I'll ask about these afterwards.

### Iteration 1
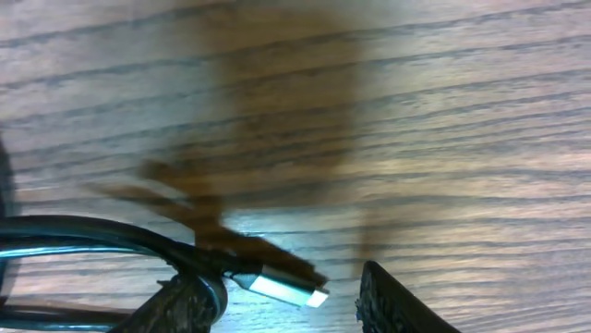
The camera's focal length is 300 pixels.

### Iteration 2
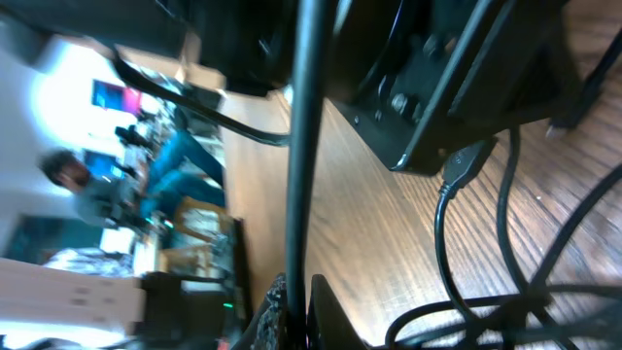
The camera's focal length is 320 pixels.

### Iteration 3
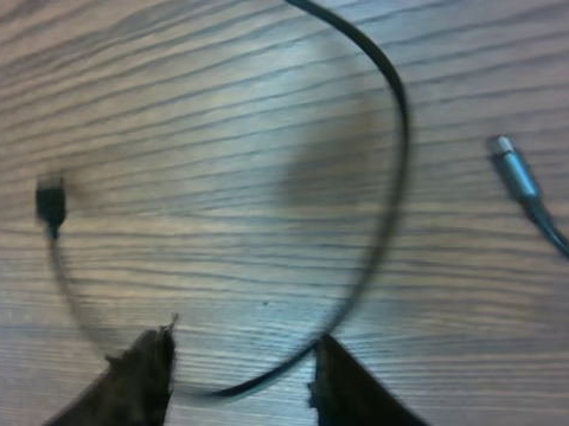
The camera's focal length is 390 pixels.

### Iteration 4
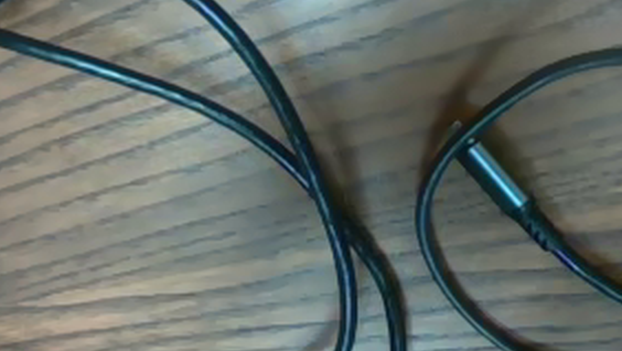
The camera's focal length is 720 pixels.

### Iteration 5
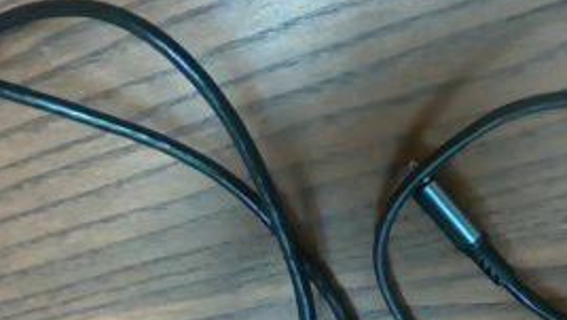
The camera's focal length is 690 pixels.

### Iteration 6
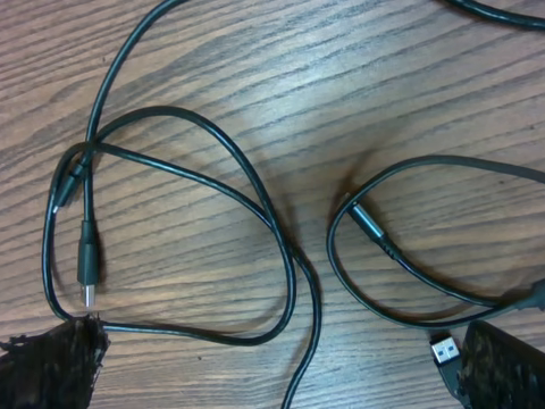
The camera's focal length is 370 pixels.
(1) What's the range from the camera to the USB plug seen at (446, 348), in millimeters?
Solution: 194
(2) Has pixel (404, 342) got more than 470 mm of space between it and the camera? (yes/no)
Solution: No.
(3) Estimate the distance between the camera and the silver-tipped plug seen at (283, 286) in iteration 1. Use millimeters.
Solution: 96
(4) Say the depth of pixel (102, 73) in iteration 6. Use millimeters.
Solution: 198
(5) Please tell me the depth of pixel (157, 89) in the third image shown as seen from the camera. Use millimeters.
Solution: 186
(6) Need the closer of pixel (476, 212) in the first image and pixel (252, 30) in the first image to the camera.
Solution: pixel (252, 30) in the first image
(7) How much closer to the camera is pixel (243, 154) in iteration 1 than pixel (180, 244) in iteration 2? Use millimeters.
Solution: 1594
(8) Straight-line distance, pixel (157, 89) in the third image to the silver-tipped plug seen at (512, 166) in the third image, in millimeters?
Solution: 166
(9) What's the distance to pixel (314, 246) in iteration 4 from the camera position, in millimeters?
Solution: 207
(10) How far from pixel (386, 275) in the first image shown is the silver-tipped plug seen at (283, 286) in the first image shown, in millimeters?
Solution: 33
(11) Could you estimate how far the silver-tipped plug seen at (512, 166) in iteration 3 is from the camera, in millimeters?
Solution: 172
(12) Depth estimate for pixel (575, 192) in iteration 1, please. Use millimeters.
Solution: 97
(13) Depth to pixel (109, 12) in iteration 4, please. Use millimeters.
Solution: 199
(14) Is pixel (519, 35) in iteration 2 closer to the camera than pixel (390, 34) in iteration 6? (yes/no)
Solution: Yes.
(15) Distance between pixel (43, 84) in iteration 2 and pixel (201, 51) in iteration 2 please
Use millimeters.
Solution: 3483
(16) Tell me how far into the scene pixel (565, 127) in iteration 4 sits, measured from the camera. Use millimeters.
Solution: 187
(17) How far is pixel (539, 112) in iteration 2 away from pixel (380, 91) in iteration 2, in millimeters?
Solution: 81
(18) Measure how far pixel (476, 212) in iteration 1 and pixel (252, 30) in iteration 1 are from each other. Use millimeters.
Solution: 88
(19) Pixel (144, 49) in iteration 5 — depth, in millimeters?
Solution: 197
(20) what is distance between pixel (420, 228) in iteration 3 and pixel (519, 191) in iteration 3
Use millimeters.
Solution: 43
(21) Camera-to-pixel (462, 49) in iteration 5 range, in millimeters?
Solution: 185
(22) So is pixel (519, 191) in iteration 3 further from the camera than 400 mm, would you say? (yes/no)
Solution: No.
